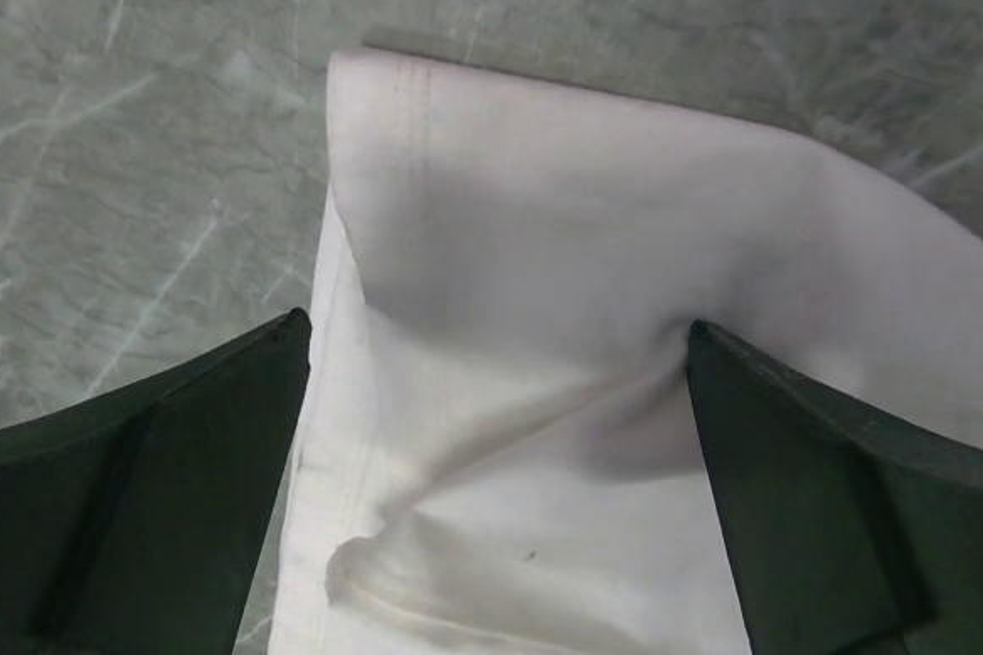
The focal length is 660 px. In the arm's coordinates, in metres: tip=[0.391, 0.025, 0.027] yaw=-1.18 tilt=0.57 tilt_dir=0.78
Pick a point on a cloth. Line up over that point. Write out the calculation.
Cloth: pixel (502, 487)
Spot straight below the gripper: (509, 317)
Error right in the image ≈ 0.000 m
Error up in the image ≈ -0.045 m
Image right, in the arm's axes = (cos(yaw), sin(yaw)) = (cos(-1.18), sin(-1.18)) = (0.381, -0.925)
Image up, in the arm's axes = (-sin(yaw), cos(yaw)) = (0.925, 0.381)
Move = error right × image right + error up × image up = 0.000 × (0.381, -0.925) + (-0.045) × (0.925, 0.381) = (-0.042, -0.017) m
Goal = tip + move = (0.391, 0.025) + (-0.042, -0.017) = (0.349, 0.008) m
Distance to move = √((-0.042)² + (-0.017)²) = 0.045 m
Already lined up (within 0.02 m)? 0.045 ≥ 0.02, so no
